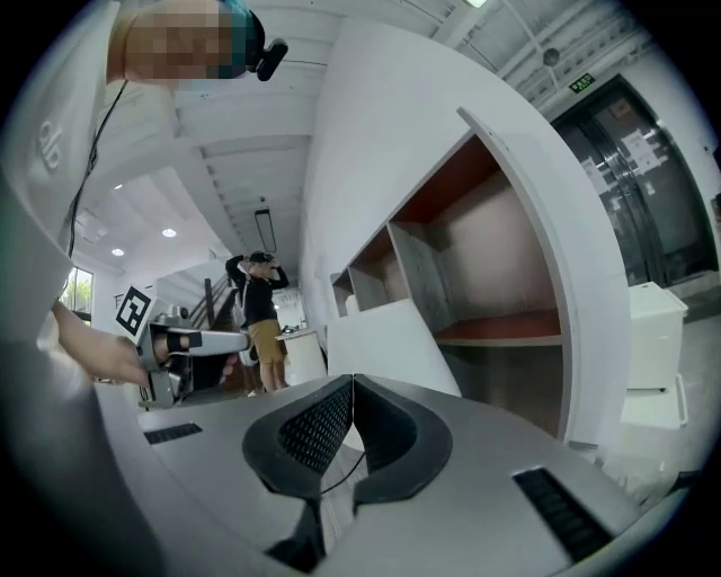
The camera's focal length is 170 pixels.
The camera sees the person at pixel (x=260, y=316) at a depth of 62.0 in.
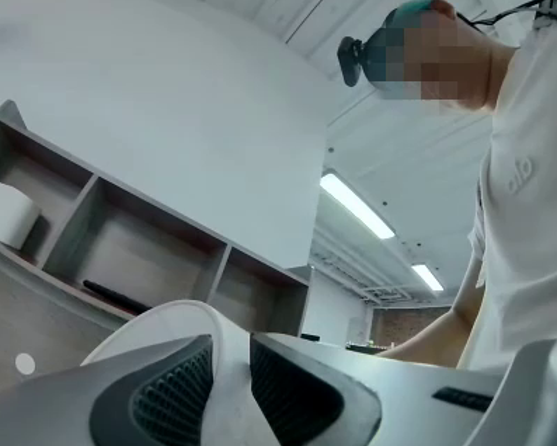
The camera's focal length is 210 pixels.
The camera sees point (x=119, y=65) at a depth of 20.8 in.
